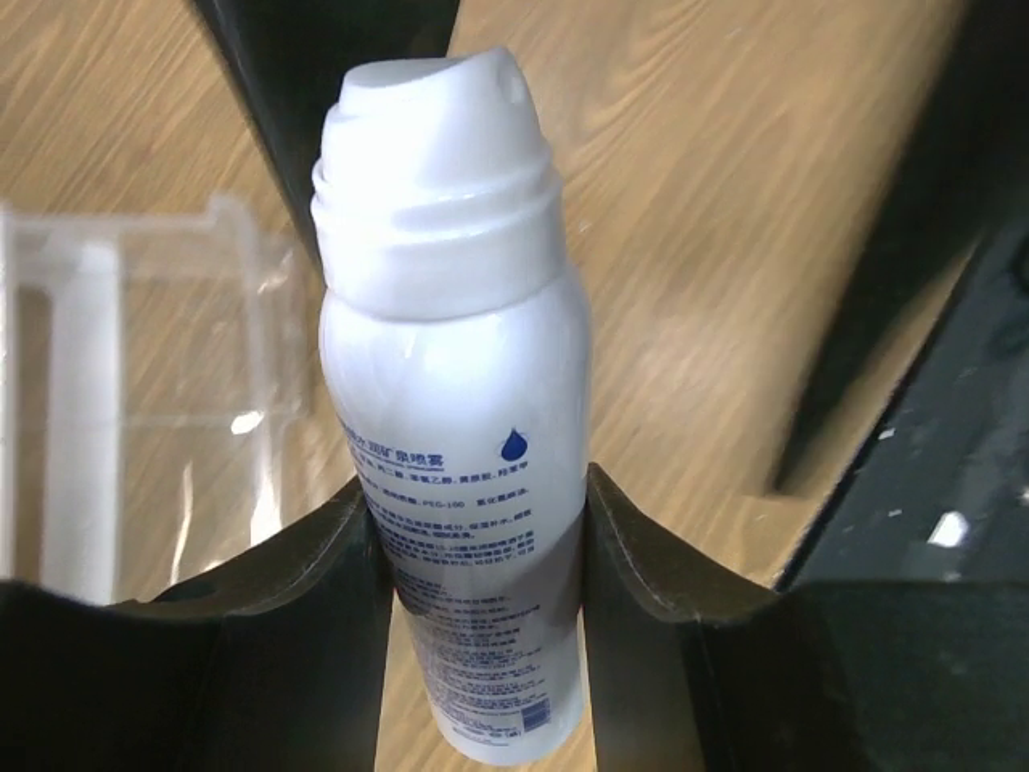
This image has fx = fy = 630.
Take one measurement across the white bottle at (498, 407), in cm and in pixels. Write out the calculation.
Physical size ~ 3.6 cm
Endpoints: (345, 424), (588, 398)
Size in pixels = sqrt((588 - 345)**2 + (424 - 398)**2) = 244 px
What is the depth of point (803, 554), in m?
0.288
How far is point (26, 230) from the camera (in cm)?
25.7
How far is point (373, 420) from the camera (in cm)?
8.6
